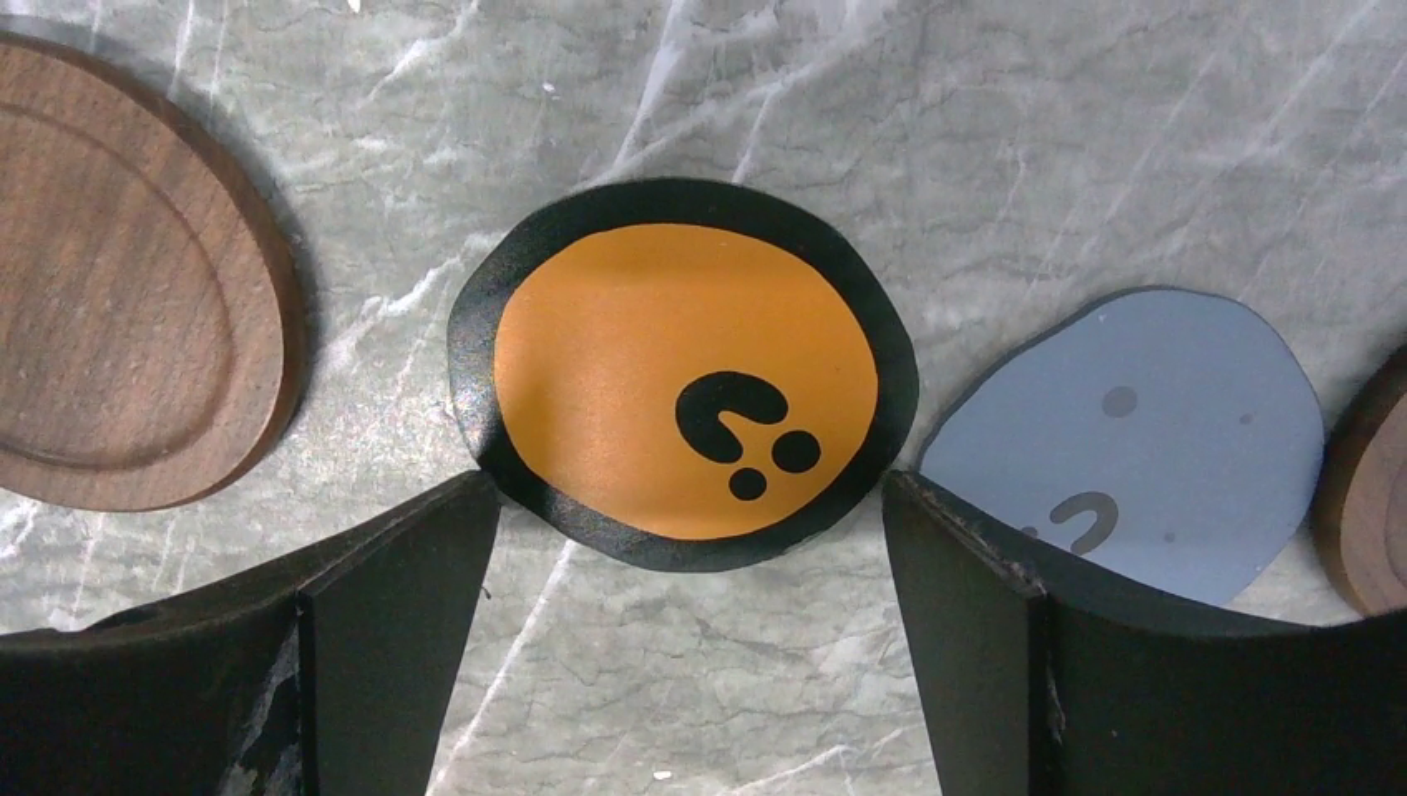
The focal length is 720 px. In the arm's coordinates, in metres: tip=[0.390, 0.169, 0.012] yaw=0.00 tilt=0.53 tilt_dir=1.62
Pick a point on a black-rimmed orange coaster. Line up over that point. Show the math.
Black-rimmed orange coaster: at (686, 373)
Where the gripper would land: (689, 483)
Error right in the image ≈ 0.000 m
Error up in the image ≈ 0.024 m
Image right, in the arm's axes = (cos(yaw), sin(yaw)) = (cos(0.00), sin(0.00)) = (1.000, 0.000)
Image up, in the arm's axes = (-sin(yaw), cos(yaw)) = (0.000, 1.000)
Move = error right × image right + error up × image up = 0.000 × (1.000, 0.000) + 0.024 × (0.000, 1.000) = (0.000, 0.024) m
Target = tip + move = (0.390, 0.169) + (0.000, 0.024) = (0.390, 0.193) m
Distance to move = √(0.000² + 0.024²) = 0.024 m
Already lined up (within 0.02 m)? 0.024 ≥ 0.02, so no
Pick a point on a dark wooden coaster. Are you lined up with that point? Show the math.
Dark wooden coaster: at (148, 286)
Where the gripper would land: (689, 483)
Error right in the image ≈ -0.099 m
Error up in the image ≈ 0.043 m
Image right, in the arm's axes = (cos(yaw), sin(yaw)) = (cos(0.00), sin(0.00)) = (1.000, 0.000)
Image up, in the arm's axes = (-sin(yaw), cos(yaw)) = (0.000, 1.000)
Move = error right × image right + error up × image up = -0.099 × (1.000, 0.000) + 0.043 × (0.000, 1.000) = (-0.099, 0.043) m
Target = tip + move = (0.390, 0.169) + (-0.099, 0.043) = (0.291, 0.212) m
Distance to move = √((-0.099)² + 0.043²) = 0.108 m
Lined up (within 0.02 m)? 0.108 ≥ 0.02, so no
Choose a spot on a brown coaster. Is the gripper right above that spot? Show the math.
Brown coaster: at (1361, 506)
Where the gripper would land: (689, 483)
Error right in the image ≈ 0.139 m
Error up in the image ≈ -0.004 m
Image right, in the arm's axes = (cos(yaw), sin(yaw)) = (cos(0.00), sin(0.00)) = (1.000, 0.000)
Image up, in the arm's axes = (-sin(yaw), cos(yaw)) = (0.000, 1.000)
Move = error right × image right + error up × image up = 0.139 × (1.000, 0.000) + (-0.004) × (0.000, 1.000) = (0.139, -0.004) m
Target = tip + move = (0.390, 0.169) + (0.139, -0.004) = (0.529, 0.165) m
Distance to move = √(0.139² + (-0.004)²) = 0.139 m
Lined up (within 0.02 m)? 0.139 ≥ 0.02, so no
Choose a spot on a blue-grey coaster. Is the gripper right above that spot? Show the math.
Blue-grey coaster: at (1130, 440)
Where the gripper would land: (689, 483)
Error right in the image ≈ 0.091 m
Error up in the image ≈ 0.009 m
Image right, in the arm's axes = (cos(yaw), sin(yaw)) = (cos(0.00), sin(0.00)) = (1.000, 0.000)
Image up, in the arm's axes = (-sin(yaw), cos(yaw)) = (0.000, 1.000)
Move = error right × image right + error up × image up = 0.091 × (1.000, 0.000) + 0.009 × (0.000, 1.000) = (0.091, 0.009) m
Target = tip + move = (0.390, 0.169) + (0.091, 0.009) = (0.481, 0.178) m
Distance to move = √(0.091² + 0.009²) = 0.091 m
Lined up (within 0.02 m)? 0.091 ≥ 0.02, so no
